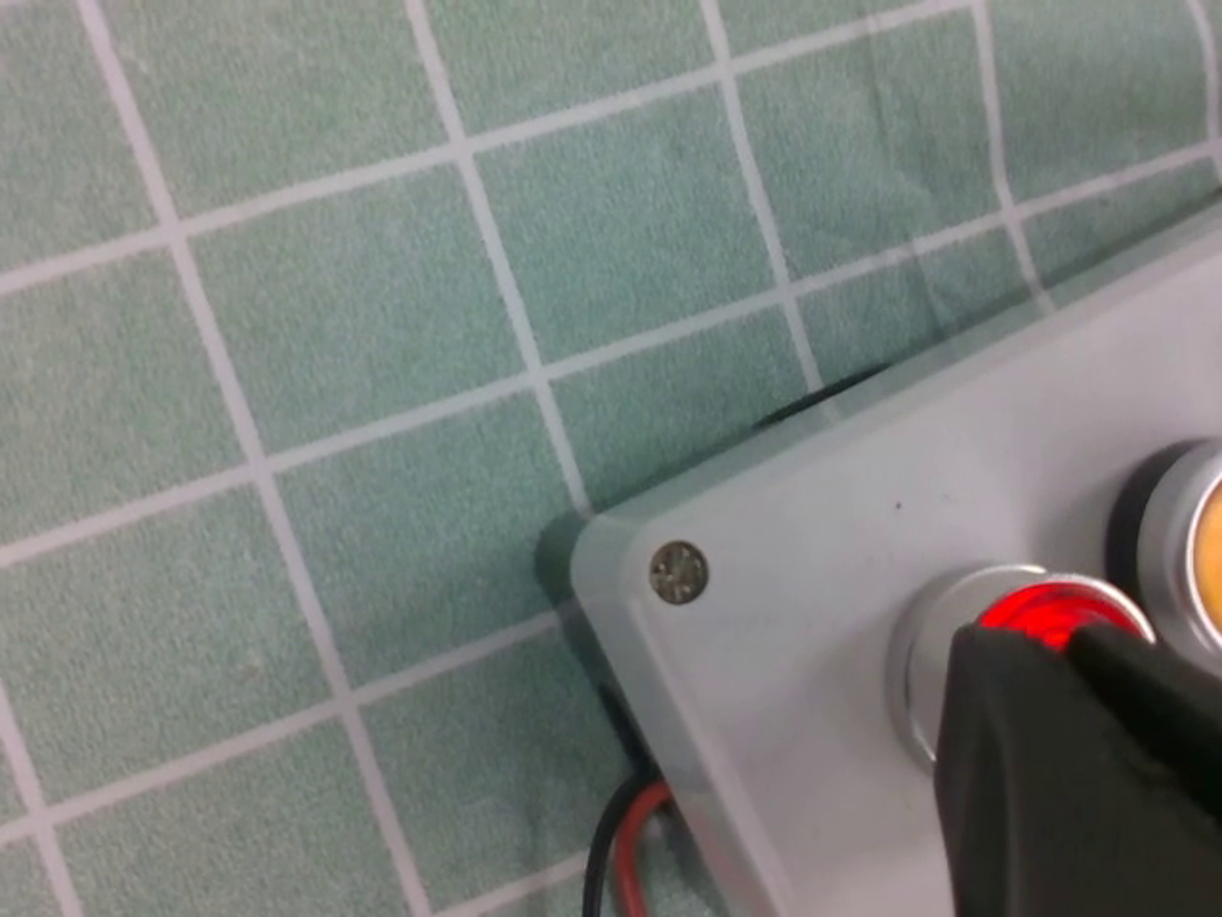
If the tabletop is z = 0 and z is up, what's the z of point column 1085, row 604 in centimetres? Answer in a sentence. Its height is 7.4 centimetres.
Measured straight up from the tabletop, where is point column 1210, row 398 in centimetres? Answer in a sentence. It's 6.4 centimetres up.
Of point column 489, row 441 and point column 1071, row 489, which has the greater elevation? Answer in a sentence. Point column 1071, row 489 is higher.
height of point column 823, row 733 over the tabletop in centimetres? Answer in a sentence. Its height is 6.4 centimetres.
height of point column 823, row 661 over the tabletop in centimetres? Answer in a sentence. Its height is 6.4 centimetres.
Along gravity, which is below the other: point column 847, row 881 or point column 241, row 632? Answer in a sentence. Point column 241, row 632 is lower.
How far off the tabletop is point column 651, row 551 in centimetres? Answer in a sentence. It's 6.3 centimetres up.
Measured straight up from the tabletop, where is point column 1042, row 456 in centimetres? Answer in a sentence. Its height is 6.4 centimetres.
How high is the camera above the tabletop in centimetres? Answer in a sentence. The camera is at 18.5 centimetres.
